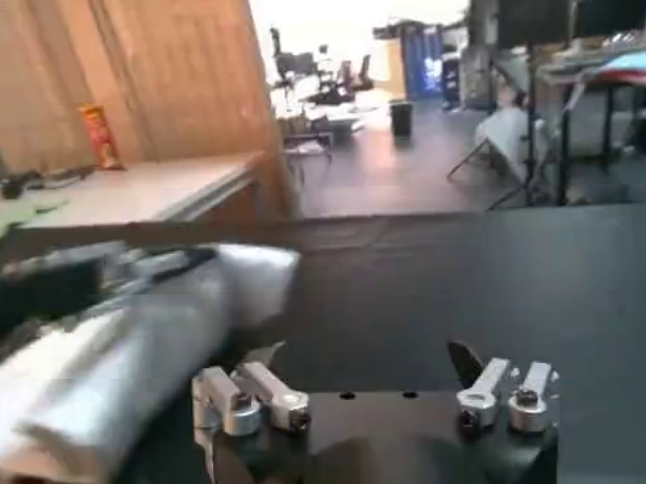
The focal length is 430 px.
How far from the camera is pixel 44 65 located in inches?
66.20

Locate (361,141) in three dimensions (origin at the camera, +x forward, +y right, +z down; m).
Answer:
(5.339, 0.486, -1.250)

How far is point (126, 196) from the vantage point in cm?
108.6

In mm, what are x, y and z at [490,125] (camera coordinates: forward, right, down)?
(3094, 1237, -858)

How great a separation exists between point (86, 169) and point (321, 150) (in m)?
3.820

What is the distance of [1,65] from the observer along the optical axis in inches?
68.57

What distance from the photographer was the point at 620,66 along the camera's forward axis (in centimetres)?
155.8

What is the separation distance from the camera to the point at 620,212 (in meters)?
0.527

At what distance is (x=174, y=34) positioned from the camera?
4.616ft

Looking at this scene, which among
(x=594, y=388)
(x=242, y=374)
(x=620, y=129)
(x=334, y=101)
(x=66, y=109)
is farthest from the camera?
(x=334, y=101)

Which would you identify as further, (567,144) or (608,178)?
(608,178)

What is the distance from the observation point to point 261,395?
0.143 metres

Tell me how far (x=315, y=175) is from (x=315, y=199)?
76.1 centimetres

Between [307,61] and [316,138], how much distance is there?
4.576 feet

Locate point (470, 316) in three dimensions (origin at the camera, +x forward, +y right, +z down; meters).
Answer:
(0.395, 0.139, 0.070)

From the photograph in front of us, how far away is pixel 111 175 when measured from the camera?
4.546 ft

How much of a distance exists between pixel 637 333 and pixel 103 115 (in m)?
1.596

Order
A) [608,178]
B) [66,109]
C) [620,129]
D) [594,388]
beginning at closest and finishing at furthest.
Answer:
1. [594,388]
2. [66,109]
3. [608,178]
4. [620,129]

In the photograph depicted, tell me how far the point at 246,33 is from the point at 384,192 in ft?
7.907

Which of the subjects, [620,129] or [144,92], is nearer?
[144,92]

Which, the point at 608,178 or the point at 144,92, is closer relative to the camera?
the point at 144,92

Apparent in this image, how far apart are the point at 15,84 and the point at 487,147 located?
330.5cm

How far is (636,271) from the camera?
407mm
